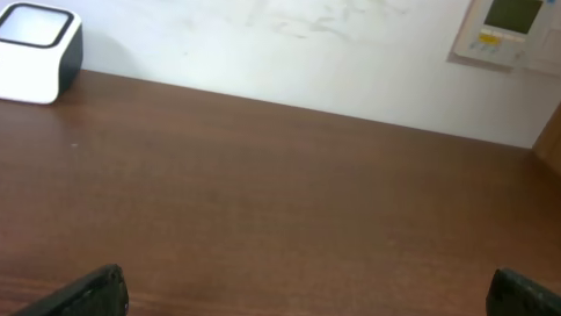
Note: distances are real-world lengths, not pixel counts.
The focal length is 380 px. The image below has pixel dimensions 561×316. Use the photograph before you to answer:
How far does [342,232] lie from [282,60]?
12.79 inches

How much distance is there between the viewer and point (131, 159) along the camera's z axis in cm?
41.9

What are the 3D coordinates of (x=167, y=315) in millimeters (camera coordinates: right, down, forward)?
(-79, 110, 272)

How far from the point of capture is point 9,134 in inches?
16.38

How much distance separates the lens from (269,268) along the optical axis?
32.4cm

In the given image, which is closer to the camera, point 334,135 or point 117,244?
point 117,244

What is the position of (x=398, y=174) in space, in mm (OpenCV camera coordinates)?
(163, 23, 509)

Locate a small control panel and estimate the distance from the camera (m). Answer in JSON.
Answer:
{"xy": [509, 19], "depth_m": 0.573}

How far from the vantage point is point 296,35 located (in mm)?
582

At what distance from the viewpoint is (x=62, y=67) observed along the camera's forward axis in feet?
1.56

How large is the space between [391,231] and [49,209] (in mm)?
326

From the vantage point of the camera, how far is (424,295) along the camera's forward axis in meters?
0.33

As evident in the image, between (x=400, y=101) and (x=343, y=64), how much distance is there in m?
0.13

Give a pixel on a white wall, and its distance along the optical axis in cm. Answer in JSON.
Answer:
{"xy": [285, 9], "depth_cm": 56.2}

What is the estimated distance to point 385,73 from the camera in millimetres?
618

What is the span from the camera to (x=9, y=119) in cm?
44.2

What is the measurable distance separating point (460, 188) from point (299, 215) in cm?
26.2

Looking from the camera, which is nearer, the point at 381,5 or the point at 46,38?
the point at 46,38

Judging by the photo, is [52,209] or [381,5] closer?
[52,209]
